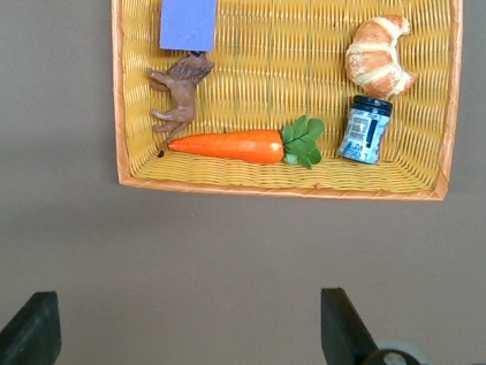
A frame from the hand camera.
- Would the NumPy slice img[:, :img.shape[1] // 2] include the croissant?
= no
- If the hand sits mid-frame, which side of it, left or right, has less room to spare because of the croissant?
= right
